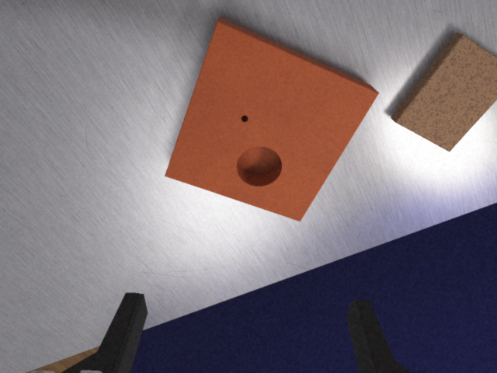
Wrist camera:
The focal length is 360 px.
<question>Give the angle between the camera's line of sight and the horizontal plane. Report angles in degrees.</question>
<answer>58 degrees</answer>
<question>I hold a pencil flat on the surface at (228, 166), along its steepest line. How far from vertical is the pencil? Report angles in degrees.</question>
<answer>90 degrees</answer>
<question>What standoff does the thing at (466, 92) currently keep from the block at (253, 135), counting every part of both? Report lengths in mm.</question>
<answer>29 millimetres</answer>
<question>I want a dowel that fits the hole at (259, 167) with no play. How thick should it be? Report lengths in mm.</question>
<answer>36 millimetres</answer>
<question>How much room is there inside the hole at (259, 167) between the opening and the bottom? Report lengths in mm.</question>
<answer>17 millimetres</answer>
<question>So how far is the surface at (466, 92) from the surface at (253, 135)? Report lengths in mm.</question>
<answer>159 millimetres</answer>
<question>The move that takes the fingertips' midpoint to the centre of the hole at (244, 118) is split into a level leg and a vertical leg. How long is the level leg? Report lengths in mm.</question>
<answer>15 millimetres</answer>
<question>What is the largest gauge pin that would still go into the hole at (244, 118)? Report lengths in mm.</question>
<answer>5 millimetres</answer>
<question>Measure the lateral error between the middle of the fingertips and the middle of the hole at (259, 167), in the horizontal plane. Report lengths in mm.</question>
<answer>27 millimetres</answer>
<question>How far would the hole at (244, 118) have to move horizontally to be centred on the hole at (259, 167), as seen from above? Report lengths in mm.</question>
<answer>42 millimetres</answer>
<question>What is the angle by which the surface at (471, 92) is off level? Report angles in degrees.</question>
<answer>0 degrees</answer>
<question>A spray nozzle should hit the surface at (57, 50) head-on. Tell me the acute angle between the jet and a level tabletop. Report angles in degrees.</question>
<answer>90 degrees</answer>
